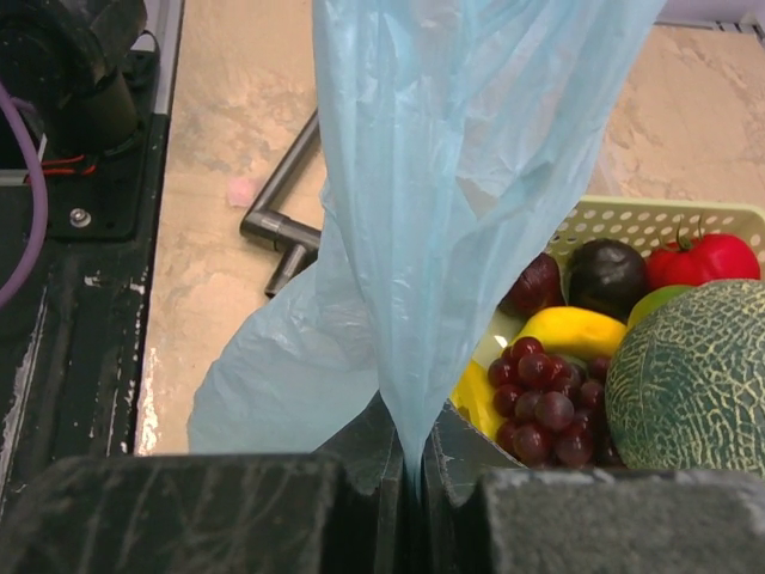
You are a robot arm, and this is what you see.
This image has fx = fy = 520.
Query: If the camera had to dodge the netted melon at pixel (751, 383), which way should it dodge, left or right?
(A) left (B) right
Result: A
Query: For someone facing the lens head-on, which arm, left or right, would have to reach across their body to touch the netted melon at pixel (751, 383)?
(A) right (B) left
Result: A
